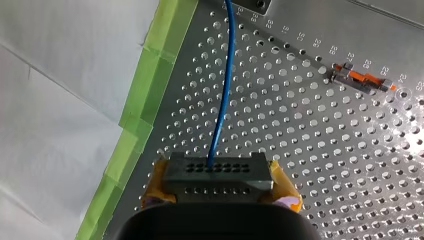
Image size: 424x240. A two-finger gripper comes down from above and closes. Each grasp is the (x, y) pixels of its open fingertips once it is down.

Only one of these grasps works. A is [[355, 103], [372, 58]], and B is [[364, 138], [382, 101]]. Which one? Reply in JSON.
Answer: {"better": "A", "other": "finger_hits_object"}

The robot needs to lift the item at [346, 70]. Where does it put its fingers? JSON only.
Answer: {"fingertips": [[349, 97], [368, 59]]}

